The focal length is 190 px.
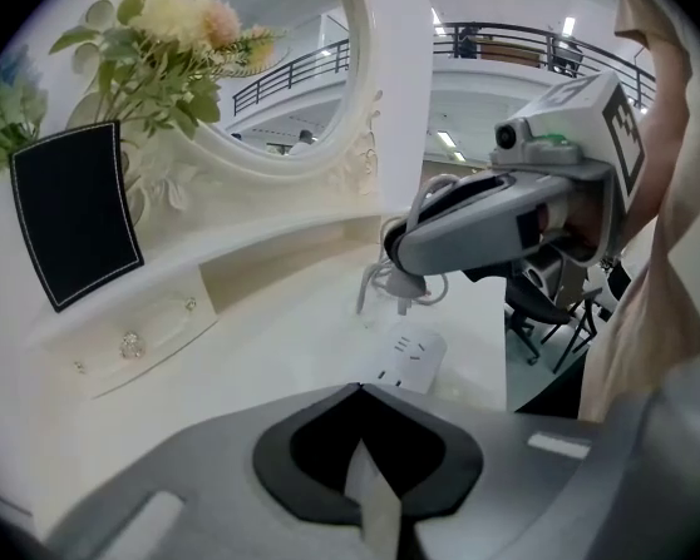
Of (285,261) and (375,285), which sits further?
(285,261)

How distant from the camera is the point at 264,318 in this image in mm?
215

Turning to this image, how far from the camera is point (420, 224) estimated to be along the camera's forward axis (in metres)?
0.100

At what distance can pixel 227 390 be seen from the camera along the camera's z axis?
13.2 centimetres

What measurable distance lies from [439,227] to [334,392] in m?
0.102

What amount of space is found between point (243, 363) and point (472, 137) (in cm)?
543.7

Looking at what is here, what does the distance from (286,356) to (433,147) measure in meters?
5.580

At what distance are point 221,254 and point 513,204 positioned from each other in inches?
9.00

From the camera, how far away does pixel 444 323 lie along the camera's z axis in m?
0.220

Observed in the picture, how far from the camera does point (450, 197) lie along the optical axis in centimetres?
12.1

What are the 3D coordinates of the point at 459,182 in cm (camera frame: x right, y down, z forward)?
(8.0, -7.4, 11.9)

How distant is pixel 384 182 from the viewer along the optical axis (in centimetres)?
62.3

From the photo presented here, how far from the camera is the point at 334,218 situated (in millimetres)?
306

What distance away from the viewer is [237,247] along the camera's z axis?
18.4 cm

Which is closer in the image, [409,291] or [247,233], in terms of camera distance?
[409,291]

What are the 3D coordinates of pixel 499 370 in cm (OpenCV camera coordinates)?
(16.1, 9.6, 15.5)

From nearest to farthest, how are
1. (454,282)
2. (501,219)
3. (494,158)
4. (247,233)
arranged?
(501,219) < (494,158) < (247,233) < (454,282)

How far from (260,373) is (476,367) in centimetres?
21.3

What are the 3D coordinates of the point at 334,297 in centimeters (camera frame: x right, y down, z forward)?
(-2.2, 2.4, 26.0)

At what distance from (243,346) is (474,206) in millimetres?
224

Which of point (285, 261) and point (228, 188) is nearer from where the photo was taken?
point (228, 188)

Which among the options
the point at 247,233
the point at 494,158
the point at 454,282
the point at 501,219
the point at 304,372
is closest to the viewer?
the point at 501,219

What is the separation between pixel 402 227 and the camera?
0.114 m
